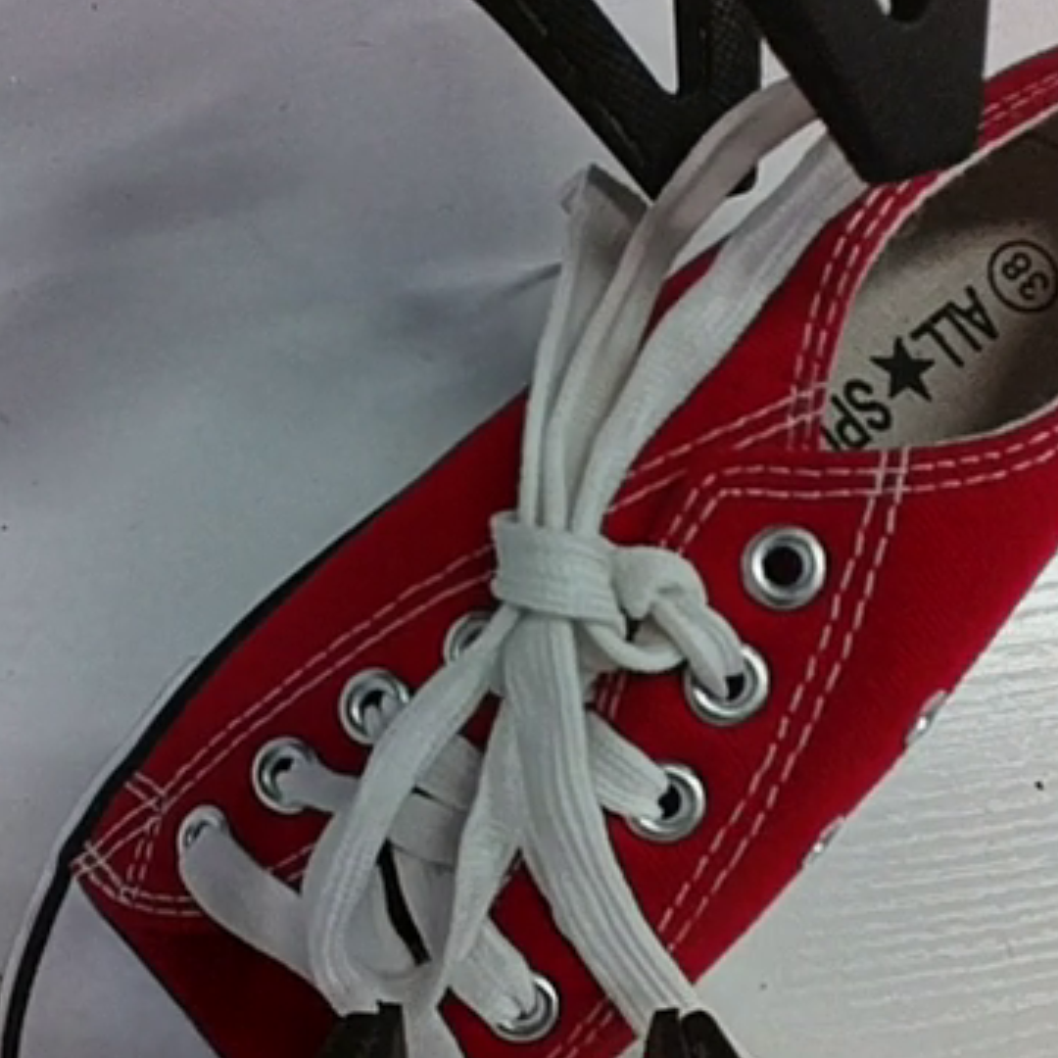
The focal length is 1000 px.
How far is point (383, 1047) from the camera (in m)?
0.085
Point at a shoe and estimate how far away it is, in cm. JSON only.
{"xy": [506, 765], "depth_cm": 11.4}
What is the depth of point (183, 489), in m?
0.182
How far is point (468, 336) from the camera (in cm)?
18.0
